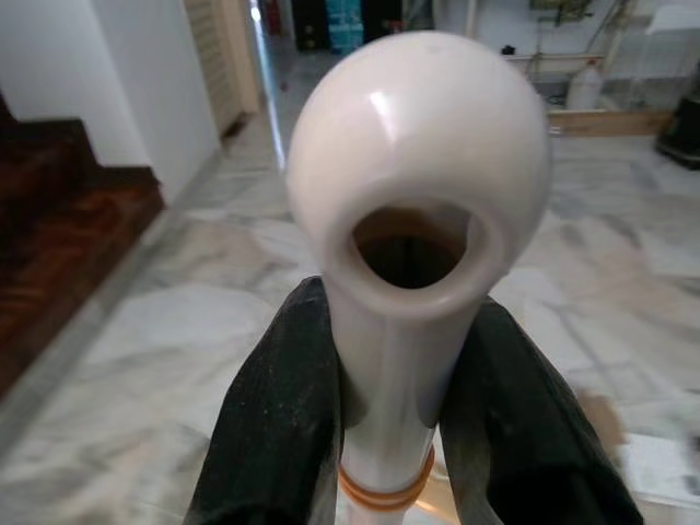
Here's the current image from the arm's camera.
Estimate the camera's range to the spot at pixel (532, 233). (Unit: inches) Just the number.
2.4

Need depth of the spot at pixel (118, 432) from the camera. (Unit: inches) Just the number.
37.7

Based on this photo, what's the distance between the spot at pixel (492, 341) and the spot at pixel (413, 342) in inches? Just the number.
0.6

Please report the distance between the lens and the spot at pixel (413, 342). (Unit: inches) Just the number.
2.4

